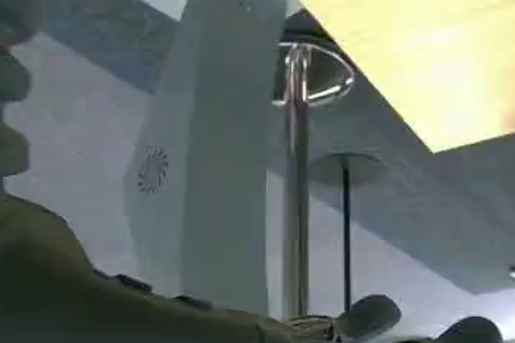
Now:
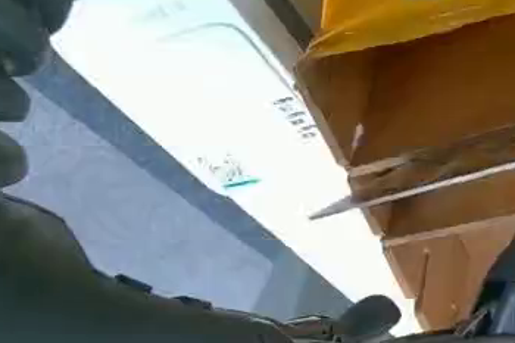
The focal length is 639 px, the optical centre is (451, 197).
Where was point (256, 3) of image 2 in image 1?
out of view
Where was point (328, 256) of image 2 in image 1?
out of view
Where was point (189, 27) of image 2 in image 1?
out of view
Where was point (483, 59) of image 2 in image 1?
out of view
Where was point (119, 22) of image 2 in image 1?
out of view
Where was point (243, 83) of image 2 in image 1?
out of view
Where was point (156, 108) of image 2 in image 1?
out of view
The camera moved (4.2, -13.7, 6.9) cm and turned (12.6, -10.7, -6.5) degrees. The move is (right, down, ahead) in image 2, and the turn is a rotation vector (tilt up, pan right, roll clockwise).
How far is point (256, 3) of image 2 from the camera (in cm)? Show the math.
Same point in image 1: out of view, so can't triangulate
Depth by eye ≈ 21.5 cm
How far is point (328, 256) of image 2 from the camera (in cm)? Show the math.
Same point in image 1: out of view, so can't triangulate
Depth by eye ≈ 38.9 cm
